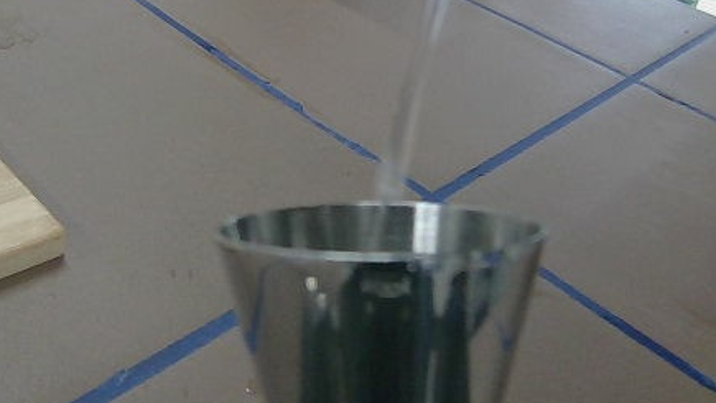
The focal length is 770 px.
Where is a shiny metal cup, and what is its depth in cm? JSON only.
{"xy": [381, 311], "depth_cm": 9.4}
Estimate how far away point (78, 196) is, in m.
0.46
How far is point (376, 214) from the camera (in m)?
0.15
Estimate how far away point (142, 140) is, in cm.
52.4
